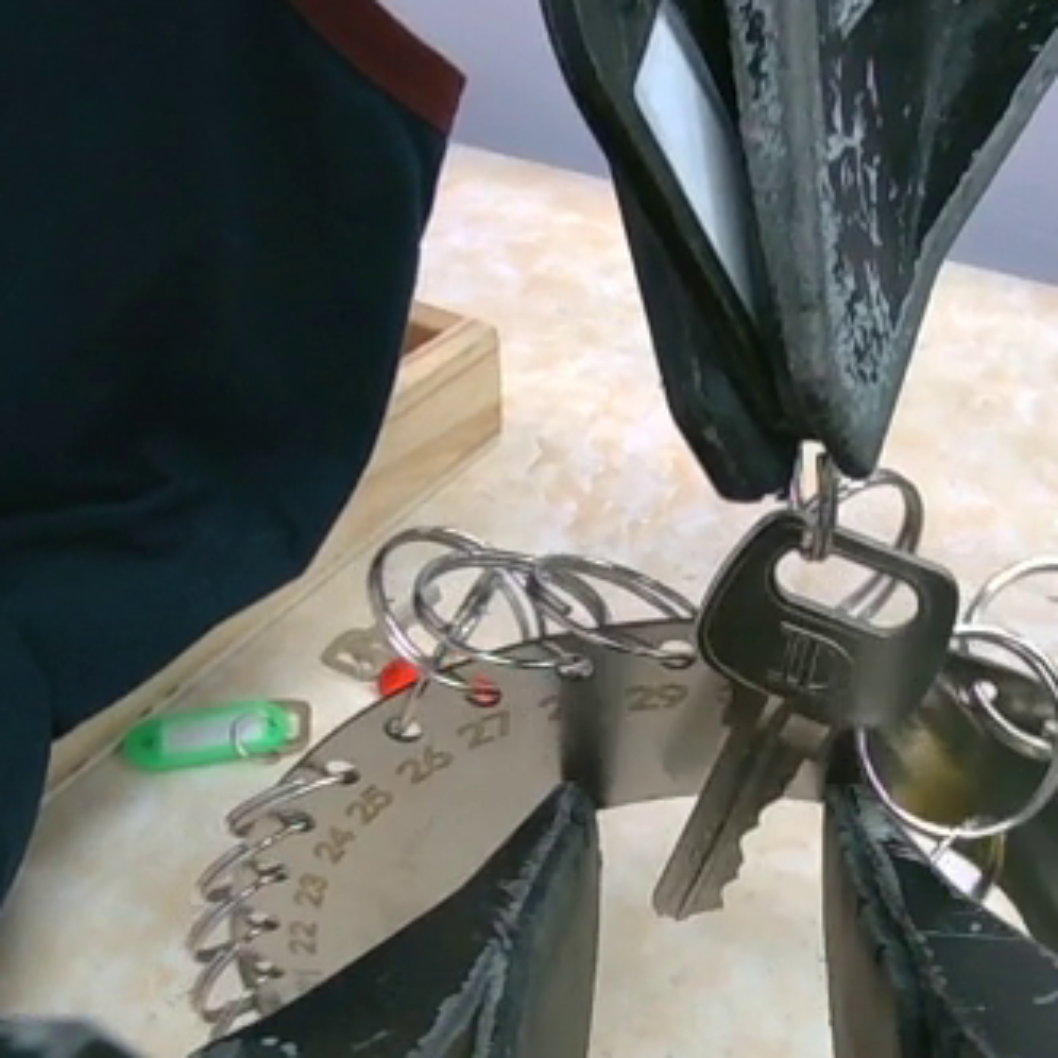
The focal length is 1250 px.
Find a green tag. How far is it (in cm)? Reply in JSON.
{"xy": [215, 734], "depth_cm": 38.7}
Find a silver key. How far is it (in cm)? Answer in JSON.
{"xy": [791, 661], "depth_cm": 12.6}
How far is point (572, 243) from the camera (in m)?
0.687
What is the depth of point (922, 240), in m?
0.115
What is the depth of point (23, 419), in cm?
33.1
